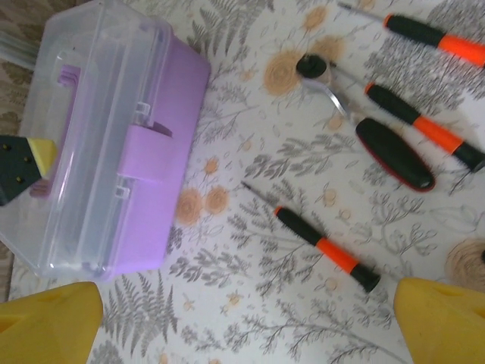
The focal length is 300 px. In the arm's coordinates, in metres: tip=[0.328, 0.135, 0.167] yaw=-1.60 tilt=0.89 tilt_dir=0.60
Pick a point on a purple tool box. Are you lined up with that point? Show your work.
Purple tool box: at (144, 174)
Going straight down, the gripper lands at: (367, 270)
Offset right in the image: about -0.181 m
Offset up in the image: about 0.088 m
Image right, in the arm's axes = (cos(yaw), sin(yaw)) = (cos(-1.60), sin(-1.60)) = (-0.029, -1.000)
Image up, in the arm's axes = (-sin(yaw), cos(yaw)) = (1.000, -0.029)
Move = offset right * image right + offset up * image up = -0.181 * (-0.029, -1.000) + 0.088 * (1.000, -0.029) = (0.093, 0.178) m
Target = tip + move = (0.328, 0.135) + (0.093, 0.178) = (0.421, 0.313) m
Distance to move = sqrt(0.093^2 + 0.178^2) = 0.201 m
Lined up (within 0.02 m)? 0.201 >= 0.02, so no
